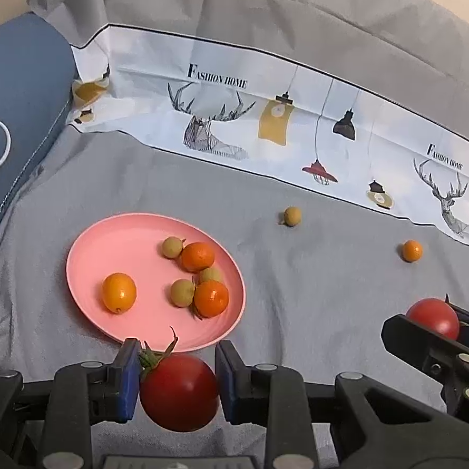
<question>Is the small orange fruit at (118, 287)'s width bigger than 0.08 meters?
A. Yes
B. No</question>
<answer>B</answer>
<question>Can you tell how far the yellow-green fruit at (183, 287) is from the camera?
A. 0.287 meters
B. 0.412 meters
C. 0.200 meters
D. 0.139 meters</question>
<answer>B</answer>
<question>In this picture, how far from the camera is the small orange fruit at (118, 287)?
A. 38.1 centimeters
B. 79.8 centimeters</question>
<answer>A</answer>
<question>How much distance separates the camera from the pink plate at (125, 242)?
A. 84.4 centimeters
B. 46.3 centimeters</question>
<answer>B</answer>
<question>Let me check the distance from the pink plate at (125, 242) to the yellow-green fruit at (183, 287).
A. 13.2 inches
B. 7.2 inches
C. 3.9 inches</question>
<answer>C</answer>
